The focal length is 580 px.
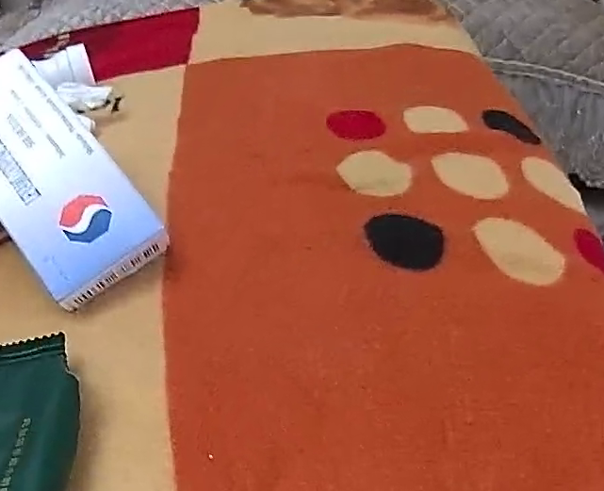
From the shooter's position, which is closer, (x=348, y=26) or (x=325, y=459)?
(x=325, y=459)

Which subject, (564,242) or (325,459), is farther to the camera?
(564,242)

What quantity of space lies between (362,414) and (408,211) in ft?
0.315

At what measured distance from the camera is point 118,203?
195mm

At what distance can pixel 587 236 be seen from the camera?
0.213 m

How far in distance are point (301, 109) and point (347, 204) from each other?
95 millimetres

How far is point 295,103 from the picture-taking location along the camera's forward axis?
311 mm

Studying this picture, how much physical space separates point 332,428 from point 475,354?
50mm

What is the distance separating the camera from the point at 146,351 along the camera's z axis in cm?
17.4

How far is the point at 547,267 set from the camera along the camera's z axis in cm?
19.5

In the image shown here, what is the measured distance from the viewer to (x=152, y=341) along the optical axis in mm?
178

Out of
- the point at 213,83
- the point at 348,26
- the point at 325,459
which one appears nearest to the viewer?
the point at 325,459

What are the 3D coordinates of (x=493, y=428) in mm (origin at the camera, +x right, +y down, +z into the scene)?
(52, 44, 144)

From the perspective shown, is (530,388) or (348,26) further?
(348,26)

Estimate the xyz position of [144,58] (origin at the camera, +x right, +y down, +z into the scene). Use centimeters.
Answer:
(-10.7, -14.7, 41.7)

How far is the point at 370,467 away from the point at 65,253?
121mm

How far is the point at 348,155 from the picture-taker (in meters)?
0.259

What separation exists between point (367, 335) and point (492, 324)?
40mm

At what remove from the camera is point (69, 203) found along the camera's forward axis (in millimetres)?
192

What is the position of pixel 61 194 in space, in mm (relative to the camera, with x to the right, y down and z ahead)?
(-82, -21, 193)

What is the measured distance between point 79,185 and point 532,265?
6.25 inches

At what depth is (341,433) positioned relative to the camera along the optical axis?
14.5 cm

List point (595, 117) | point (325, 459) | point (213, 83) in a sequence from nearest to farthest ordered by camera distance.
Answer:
point (325, 459)
point (213, 83)
point (595, 117)
